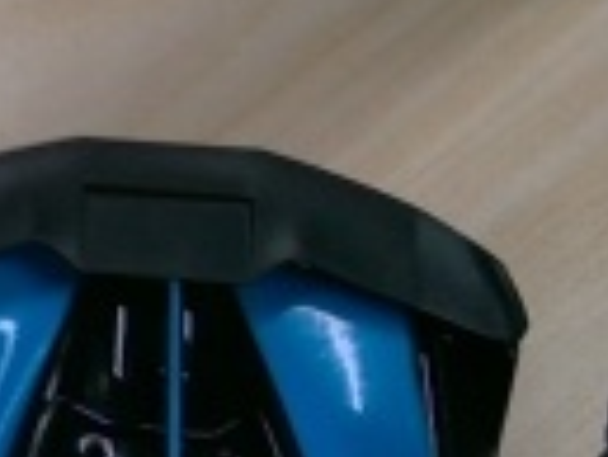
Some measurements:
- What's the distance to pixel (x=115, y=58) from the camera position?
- 14.4cm.
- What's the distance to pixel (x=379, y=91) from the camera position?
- 15.4cm.
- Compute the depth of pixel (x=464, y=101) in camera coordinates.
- 15.7cm.
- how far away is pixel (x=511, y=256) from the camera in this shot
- 15.1cm.
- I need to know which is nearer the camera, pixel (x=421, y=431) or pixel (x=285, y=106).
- Pixel (x=421, y=431).
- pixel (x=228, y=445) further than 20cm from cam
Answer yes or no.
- No.
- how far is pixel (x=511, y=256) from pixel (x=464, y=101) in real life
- 2.4cm.
